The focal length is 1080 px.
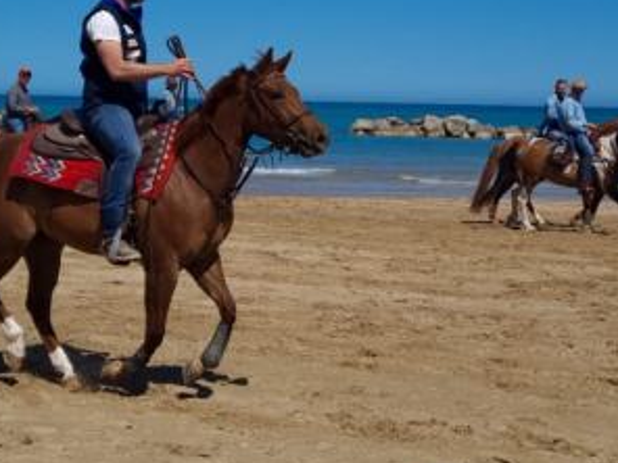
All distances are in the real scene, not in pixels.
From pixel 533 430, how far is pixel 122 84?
11.1ft

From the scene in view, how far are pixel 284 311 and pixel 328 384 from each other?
2835 millimetres

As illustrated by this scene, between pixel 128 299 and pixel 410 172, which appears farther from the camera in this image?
pixel 410 172

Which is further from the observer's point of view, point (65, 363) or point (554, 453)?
point (65, 363)

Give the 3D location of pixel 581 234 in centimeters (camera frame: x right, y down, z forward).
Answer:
(468, 5, 1848)

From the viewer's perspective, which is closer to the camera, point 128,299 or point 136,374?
point 136,374

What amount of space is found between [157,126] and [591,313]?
206 inches

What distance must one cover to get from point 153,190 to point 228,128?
63cm

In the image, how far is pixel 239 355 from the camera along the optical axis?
27.5 ft

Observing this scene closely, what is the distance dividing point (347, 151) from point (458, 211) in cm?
2984

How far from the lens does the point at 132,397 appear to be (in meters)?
7.05

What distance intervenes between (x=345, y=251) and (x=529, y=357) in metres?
6.71

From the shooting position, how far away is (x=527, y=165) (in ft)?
63.5

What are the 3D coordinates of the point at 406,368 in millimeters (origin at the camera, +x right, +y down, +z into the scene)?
(731, 1018, 8165)

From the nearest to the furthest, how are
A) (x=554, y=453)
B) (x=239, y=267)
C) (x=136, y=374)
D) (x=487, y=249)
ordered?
(x=554, y=453) < (x=136, y=374) < (x=239, y=267) < (x=487, y=249)

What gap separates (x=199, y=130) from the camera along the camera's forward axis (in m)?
7.07

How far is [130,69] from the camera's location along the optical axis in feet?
21.8

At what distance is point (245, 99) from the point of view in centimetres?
698

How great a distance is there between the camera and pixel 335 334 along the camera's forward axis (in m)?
9.30

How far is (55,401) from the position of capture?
22.5 ft

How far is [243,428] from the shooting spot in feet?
21.0

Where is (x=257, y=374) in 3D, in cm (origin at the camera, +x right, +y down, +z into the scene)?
(-36, 101, 778)

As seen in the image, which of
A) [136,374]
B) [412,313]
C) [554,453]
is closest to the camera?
[554,453]
